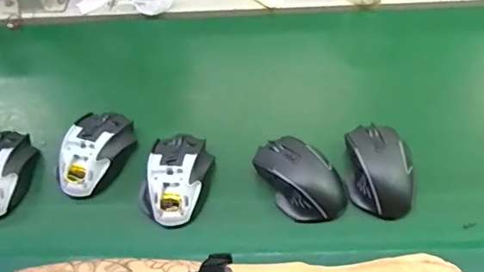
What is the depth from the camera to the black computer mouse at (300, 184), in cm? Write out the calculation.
Edges: (278, 138), (328, 221)
Physical size across the line of sight ~ 10.8 cm
Size in pixels = sqrt((328 - 278)**2 + (221 - 138)**2) = 97 px
Focal length ~ 500 px
Depth = focal length * physical size / size in pixels = 500 * 10.8 / 97 = 55.7 cm
